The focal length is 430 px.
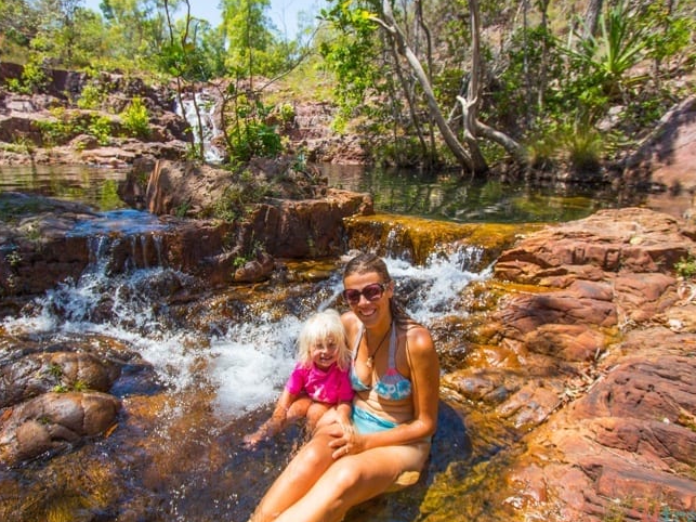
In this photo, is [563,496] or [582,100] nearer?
[563,496]

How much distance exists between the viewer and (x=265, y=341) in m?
4.76

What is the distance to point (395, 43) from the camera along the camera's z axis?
15444 mm

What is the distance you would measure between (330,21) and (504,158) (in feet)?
26.4

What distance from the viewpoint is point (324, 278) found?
19.8ft

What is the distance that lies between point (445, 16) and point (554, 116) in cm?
1283

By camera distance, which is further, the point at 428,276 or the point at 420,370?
the point at 428,276

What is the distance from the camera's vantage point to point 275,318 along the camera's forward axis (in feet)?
16.6

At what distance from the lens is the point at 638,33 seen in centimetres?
1254

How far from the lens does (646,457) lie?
265cm

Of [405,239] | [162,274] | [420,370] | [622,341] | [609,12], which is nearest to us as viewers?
[420,370]

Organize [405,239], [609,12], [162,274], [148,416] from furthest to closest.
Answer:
[609,12] > [405,239] > [162,274] > [148,416]

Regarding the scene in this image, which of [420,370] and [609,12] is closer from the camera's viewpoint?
[420,370]

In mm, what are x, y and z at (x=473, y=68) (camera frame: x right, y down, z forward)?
(3741, -5765, 13108)

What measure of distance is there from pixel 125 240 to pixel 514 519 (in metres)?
5.27

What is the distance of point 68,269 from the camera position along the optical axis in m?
5.27

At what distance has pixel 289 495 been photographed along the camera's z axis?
7.20 feet

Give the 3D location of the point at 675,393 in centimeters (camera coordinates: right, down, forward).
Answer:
(220, 90, 300)

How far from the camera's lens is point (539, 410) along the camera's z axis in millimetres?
3364

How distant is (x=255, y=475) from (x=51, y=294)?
3.99 meters

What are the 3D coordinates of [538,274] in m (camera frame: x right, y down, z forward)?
(2.34, 0.17, 5.42)

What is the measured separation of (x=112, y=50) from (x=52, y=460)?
140 feet

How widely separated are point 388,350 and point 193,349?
274 cm
